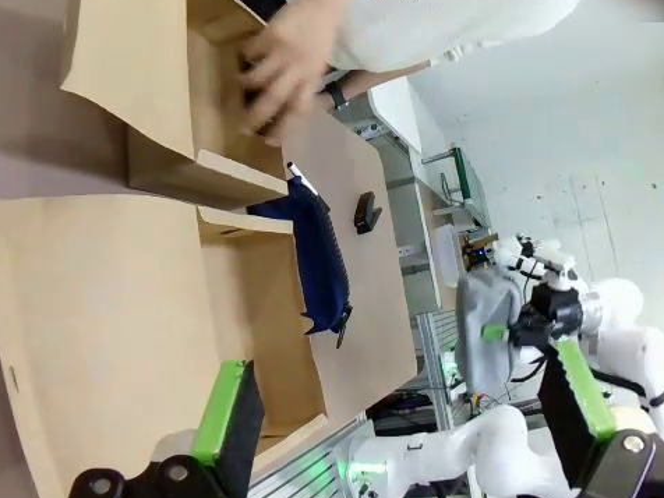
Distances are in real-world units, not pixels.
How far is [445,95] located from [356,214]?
2386mm

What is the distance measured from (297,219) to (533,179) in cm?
285.5

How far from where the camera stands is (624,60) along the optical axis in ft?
8.843

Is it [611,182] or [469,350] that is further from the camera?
[611,182]

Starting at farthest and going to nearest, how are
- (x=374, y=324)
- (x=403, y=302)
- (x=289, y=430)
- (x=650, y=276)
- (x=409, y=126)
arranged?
(x=650, y=276)
(x=409, y=126)
(x=403, y=302)
(x=374, y=324)
(x=289, y=430)

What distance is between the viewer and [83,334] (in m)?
0.307

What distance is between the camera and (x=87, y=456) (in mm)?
280

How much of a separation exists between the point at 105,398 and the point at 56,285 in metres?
0.080

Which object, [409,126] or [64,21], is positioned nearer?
[64,21]

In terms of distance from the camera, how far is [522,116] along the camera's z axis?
3236mm

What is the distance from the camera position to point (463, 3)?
794 millimetres

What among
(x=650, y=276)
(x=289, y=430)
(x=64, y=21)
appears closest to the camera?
(x=64, y=21)

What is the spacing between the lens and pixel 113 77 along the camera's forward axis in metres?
0.317

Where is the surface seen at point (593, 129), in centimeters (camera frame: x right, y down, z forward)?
(175.5, -80.8, 303.5)

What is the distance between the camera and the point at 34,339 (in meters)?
0.279

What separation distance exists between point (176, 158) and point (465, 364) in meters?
0.537

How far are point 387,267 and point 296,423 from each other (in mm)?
642

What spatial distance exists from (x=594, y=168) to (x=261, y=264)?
306.6 cm

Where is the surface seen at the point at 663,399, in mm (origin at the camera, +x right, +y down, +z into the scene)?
(576, 273, 730)

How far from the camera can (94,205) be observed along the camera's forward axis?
33.1cm

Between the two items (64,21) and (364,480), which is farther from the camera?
(364,480)

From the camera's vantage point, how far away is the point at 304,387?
0.589 metres

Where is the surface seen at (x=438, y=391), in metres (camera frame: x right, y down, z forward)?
(0.442, 0.602, 2.044)
